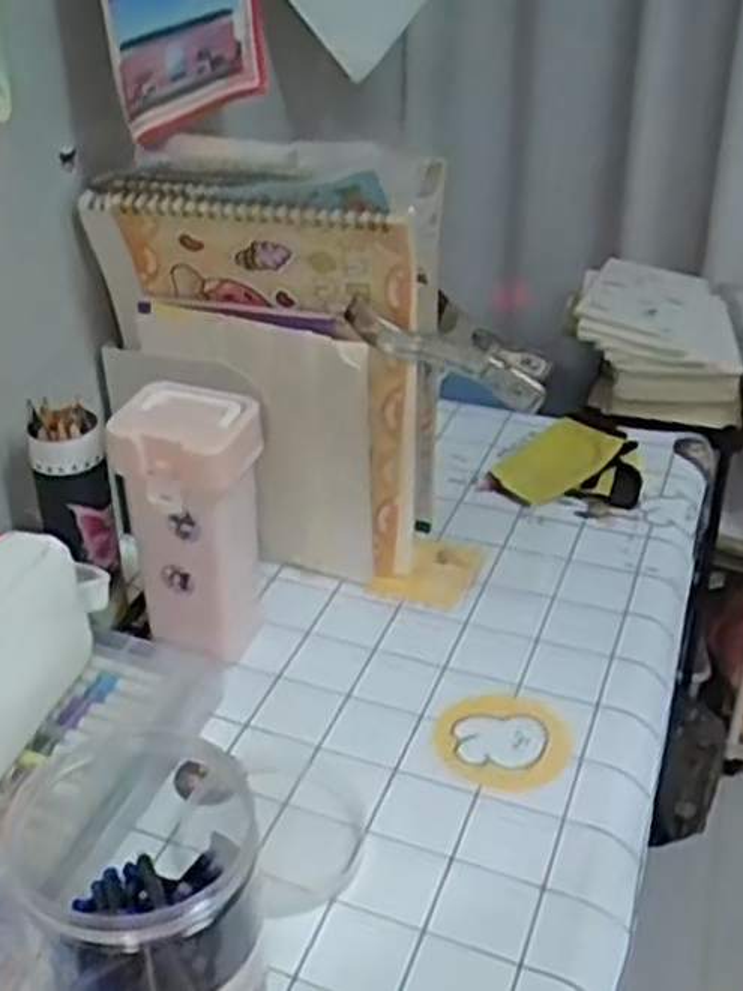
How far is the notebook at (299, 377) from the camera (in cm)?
74.1
